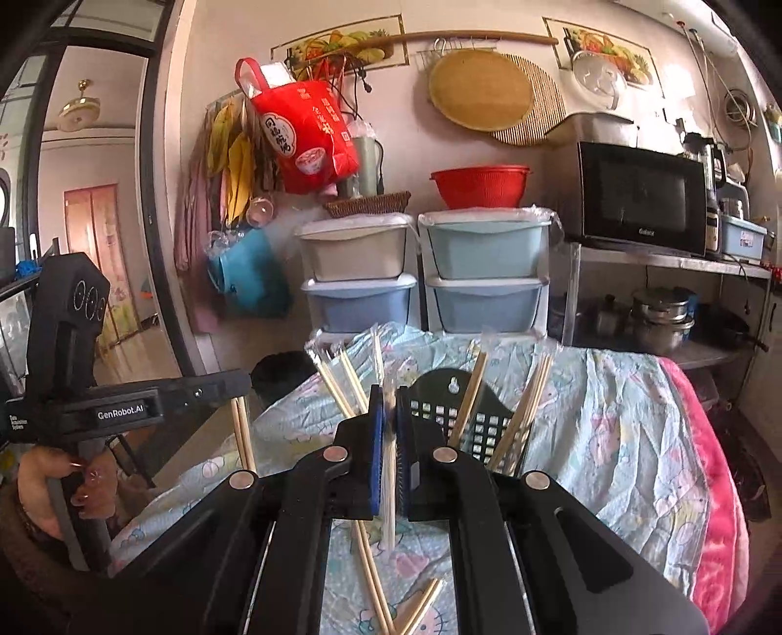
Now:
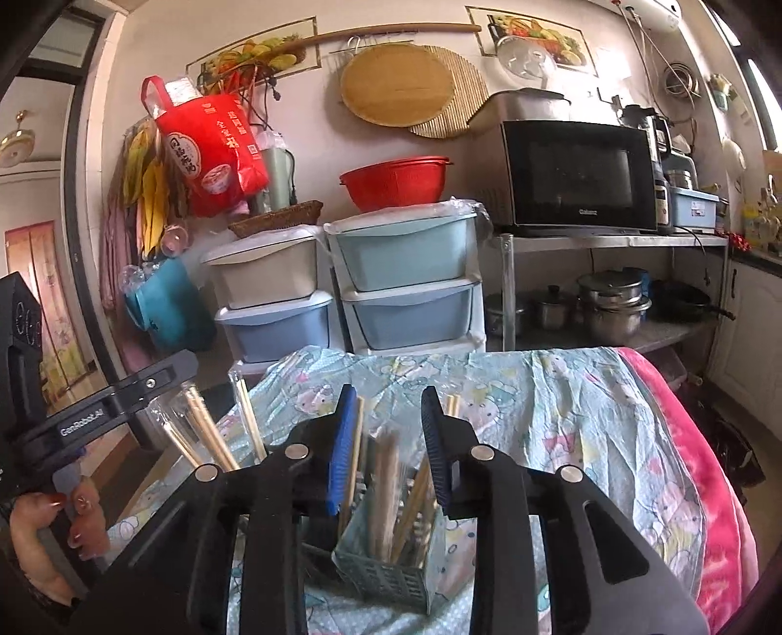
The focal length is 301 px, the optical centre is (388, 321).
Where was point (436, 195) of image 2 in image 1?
[517, 200]
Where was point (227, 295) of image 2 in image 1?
[316, 268]
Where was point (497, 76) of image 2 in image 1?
[573, 90]
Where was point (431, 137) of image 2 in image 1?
[511, 144]
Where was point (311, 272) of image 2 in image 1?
[400, 256]
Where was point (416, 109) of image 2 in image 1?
[499, 116]
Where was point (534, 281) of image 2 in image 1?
[594, 288]
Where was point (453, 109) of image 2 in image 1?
[533, 119]
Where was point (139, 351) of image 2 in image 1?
[210, 313]
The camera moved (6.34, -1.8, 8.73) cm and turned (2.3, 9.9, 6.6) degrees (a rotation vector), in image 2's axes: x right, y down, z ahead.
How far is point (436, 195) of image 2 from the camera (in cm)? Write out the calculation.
Match in image 1: (517, 200)
Lens distortion: too large to triangulate
Depth by eye ≈ 68.5 cm
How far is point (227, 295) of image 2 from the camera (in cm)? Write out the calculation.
Match in image 1: (316, 268)
Lens distortion: too large to triangulate
Depth by eye ≈ 73.2 cm
